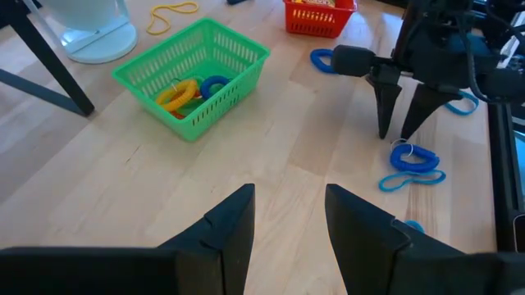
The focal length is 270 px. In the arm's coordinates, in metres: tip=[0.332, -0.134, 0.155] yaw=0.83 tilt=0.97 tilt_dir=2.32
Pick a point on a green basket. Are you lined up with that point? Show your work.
Green basket: at (207, 52)
Going straight down, the gripper lands at: (255, 274)
Error right in the picture ≈ -0.079 m
Error up in the picture ≈ 0.287 m
Picture right, in the arm's axes = (cos(yaw), sin(yaw)) = (cos(0.83), sin(0.83)) = (0.675, 0.738)
Picture up, in the arm's axes = (-sin(yaw), cos(yaw)) = (-0.738, 0.675)
Move = error right · picture right + error up · picture up = -0.079 · (0.675, 0.738) + 0.287 · (-0.738, 0.675) = (-0.265, 0.135) m
New position = tip + move = (0.332, -0.134) + (-0.265, 0.135) = (0.067, 0.001) m
Length of the move = √((-0.265)² + 0.135²) = 0.297 m
Lined up (within 0.02 m)? 0.297 ≥ 0.02, so no
